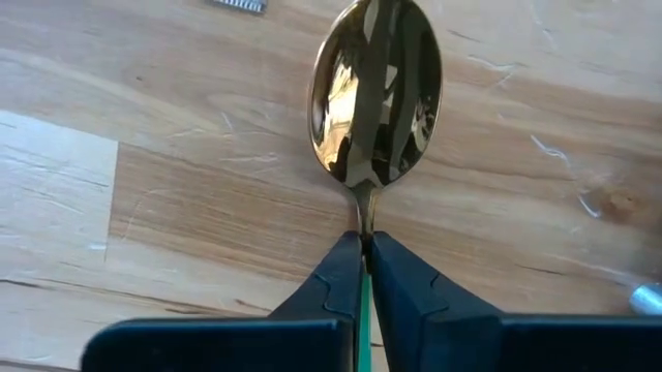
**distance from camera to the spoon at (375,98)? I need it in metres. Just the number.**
0.092

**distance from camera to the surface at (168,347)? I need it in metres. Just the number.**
0.036

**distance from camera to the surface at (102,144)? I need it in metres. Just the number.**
0.098

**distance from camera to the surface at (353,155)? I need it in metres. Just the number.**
0.095

